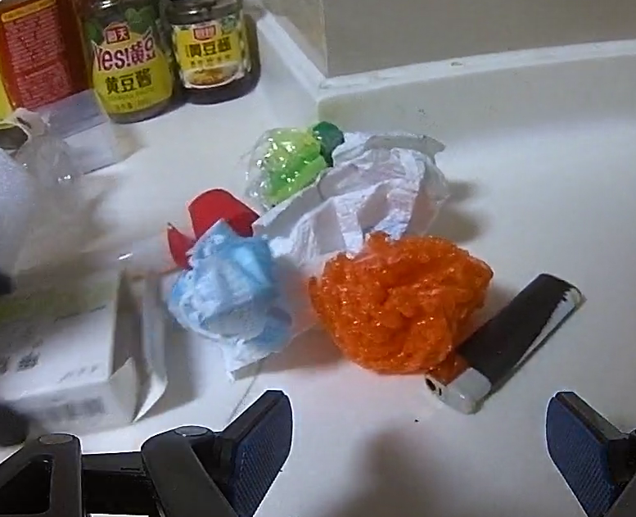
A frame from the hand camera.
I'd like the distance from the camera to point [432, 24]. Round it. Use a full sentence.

The distance between the lens and point [432, 24] is 0.33 m.

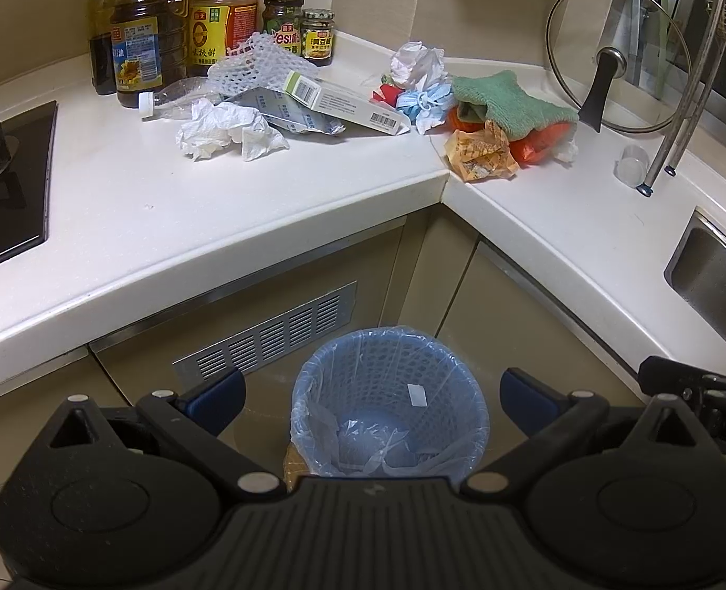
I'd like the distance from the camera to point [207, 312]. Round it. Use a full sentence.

The distance between the lens and point [207, 312] is 0.34 m.

